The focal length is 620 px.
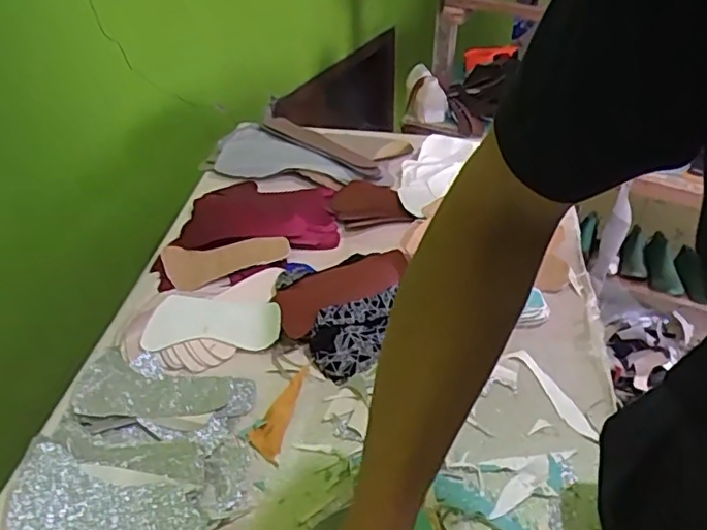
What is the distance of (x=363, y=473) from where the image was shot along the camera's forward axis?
396 mm

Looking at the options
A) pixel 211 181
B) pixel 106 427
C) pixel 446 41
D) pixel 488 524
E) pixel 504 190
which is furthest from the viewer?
pixel 446 41

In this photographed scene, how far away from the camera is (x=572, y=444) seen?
2.077 ft

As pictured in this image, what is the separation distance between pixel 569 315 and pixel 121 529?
566 millimetres

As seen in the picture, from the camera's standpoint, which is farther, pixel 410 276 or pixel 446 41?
pixel 446 41

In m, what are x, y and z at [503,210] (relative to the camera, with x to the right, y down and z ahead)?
(0.096, -0.035, 0.391)

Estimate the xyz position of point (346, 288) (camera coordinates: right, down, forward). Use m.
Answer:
(-0.009, 0.029, 0.775)

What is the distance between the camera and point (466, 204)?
0.396 meters

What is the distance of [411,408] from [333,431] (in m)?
0.272

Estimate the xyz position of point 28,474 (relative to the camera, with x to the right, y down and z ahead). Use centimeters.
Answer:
(-30.0, 19.4, 58.7)

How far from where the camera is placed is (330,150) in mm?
1016

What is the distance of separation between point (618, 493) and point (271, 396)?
1.207 ft

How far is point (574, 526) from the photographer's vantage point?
564 mm

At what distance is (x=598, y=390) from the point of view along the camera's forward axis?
689mm

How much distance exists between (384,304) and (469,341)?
365mm

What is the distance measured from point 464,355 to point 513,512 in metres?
0.256

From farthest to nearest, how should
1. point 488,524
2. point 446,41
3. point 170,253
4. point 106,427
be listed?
point 446,41 → point 170,253 → point 106,427 → point 488,524

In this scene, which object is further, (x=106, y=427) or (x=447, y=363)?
(x=106, y=427)

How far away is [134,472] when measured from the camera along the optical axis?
579 mm

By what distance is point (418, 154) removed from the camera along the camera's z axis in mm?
1060

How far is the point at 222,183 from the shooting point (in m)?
1.007

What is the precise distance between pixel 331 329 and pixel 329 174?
34.9 cm

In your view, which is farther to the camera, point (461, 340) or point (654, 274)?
point (654, 274)
